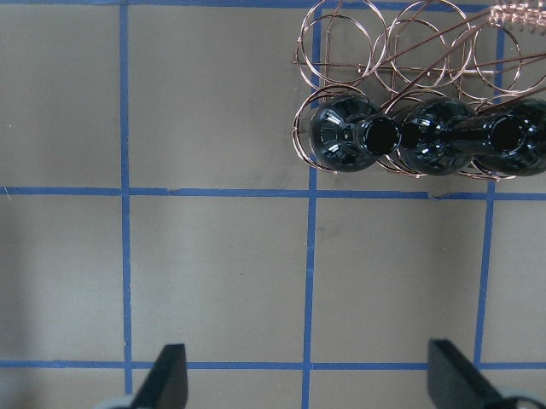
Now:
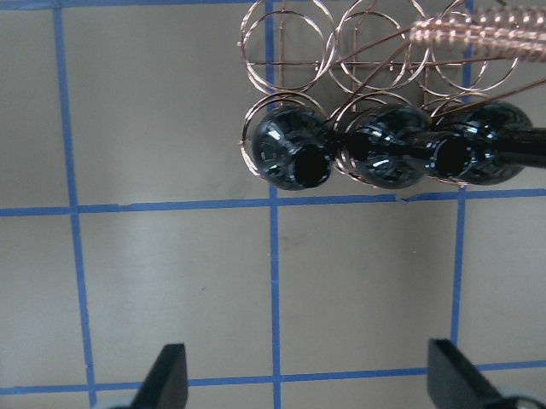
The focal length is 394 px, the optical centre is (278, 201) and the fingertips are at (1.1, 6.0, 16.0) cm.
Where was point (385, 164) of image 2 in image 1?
[432, 150]
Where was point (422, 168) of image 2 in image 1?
[475, 148]
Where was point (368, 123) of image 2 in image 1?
[416, 115]
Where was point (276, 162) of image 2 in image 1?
[337, 142]
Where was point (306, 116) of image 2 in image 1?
[362, 103]
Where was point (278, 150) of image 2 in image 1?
[340, 131]
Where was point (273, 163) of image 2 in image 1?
[333, 143]
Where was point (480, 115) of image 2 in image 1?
[520, 111]
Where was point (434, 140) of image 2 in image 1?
[489, 121]
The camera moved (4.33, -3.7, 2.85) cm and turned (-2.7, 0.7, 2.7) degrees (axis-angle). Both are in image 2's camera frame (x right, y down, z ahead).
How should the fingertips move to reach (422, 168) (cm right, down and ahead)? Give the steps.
In image 1: (475, 148)
Lens distortion: small
Without the rotation = (475, 148) rotated by (2.7, -0.7, -2.7) degrees = (467, 120)
Disparity in y = 120 - 168 = -48 px
Pixels from centre = 120 - 201 = -81 px
Depth = (focal length * move down - pixels from centre * move ahead) / disparity = (394 * (-3.7) - (-81) * 2.85) / (-48) = (-1457.8 - (-230.85)) / (-48) = -1226.95 / (-48) = 25.6 cm
Right of the camera = (x - centre x) * depth / focal length = (422 - 278) * 25.6 / 394 = 9.4 cm
Down from the camera = (y - centre y) * depth / focal length = (168 - 201) * 25.6 / 394 = -2.1 cm
Offset = (right, down, depth) - fingertips = (9.4, -2.1, 25.6) - (1.1, 6.0, 16.0) = (8.3, -8.1, 9.6) cm
Would closing now pinch that exact spot? no
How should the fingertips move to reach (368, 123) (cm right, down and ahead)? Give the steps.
In image 1: (416, 115)
Lens distortion: small
Without the rotation = (416, 115) rotated by (2.7, -0.7, -2.7) degrees = (408, 89)
Disparity in x = 408 - 368 = 40 px
Pixels from centre = 408 - 278 = 130 px
Depth = (focal length * move right - pixels from centre * move ahead) / disparity = (394 * 4.33 - 130 * 2.85) / 40 = (1706.02 - 370.5) / 40 = 1335.52 / 40 = 33.4 cm
Right of the camera = (x - centre x) * depth / focal length = (368 - 278) * 33.4 / 394 = 7.6 cm
Down from the camera = (y - centre y) * depth / focal length = (123 - 201) * 33.4 / 394 = -6.6 cm
Offset = (right, down, depth) - fingertips = (7.6, -6.6, 33.4) - (1.1, 6.0, 16.0) = (6.5, -12.6, 17.4) cm
Would closing now pinch that exact spot? no
